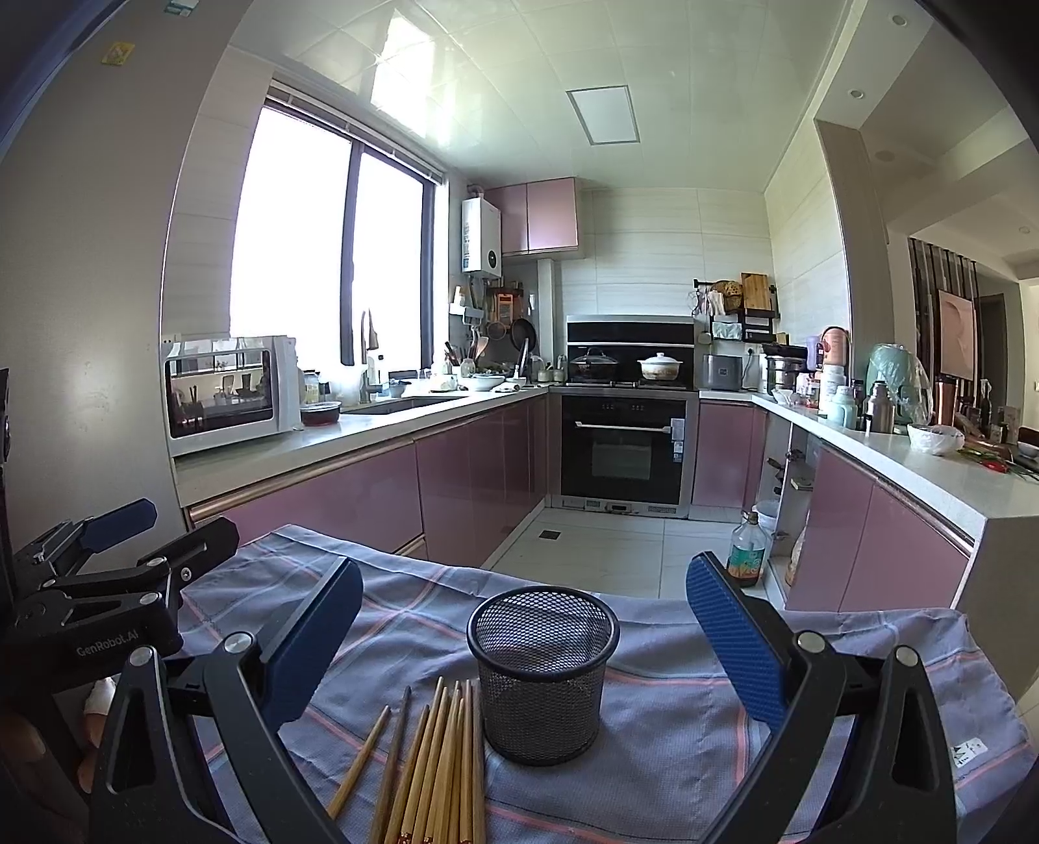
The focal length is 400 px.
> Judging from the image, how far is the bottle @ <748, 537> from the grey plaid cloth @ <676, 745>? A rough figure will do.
5ft
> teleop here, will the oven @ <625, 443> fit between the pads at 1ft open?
nope
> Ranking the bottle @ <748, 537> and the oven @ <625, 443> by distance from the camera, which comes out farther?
the oven
